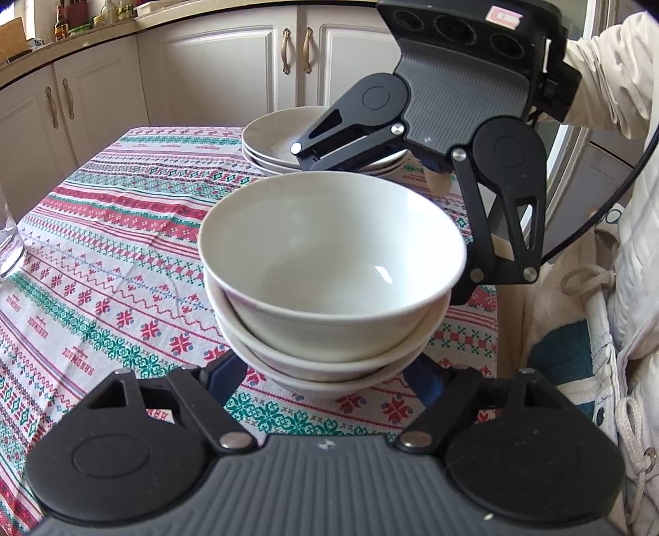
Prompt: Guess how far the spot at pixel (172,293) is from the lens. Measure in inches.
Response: About 8.4 inches

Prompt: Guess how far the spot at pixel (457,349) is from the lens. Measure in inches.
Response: About 7.4 inches

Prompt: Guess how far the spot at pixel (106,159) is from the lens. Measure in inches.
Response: About 14.8 inches

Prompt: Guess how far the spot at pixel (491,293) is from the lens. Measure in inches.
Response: About 8.8 inches

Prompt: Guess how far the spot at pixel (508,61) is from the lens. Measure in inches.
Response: About 4.0 inches

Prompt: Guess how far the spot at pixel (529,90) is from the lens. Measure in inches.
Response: About 4.4 inches

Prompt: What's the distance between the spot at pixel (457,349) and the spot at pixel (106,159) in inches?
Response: About 21.2 inches

